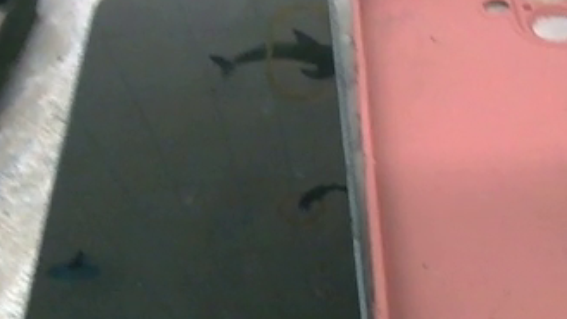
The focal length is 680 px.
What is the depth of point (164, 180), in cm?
15.7
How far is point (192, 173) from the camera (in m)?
0.158
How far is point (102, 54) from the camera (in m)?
0.185
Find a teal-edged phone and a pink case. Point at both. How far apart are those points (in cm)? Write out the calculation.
Teal-edged phone: pixel (204, 207), depth ≈ 15.1 cm
Pink case: pixel (548, 181), depth ≈ 16.3 cm
Difference across the image ≈ 8.0 cm
Depth difference = 16.3 - 15.1 = 1.2 cm
Distance = √(difference across the image² + depth difference²) = √(8.0² + 1.2²) = 8.1 cm
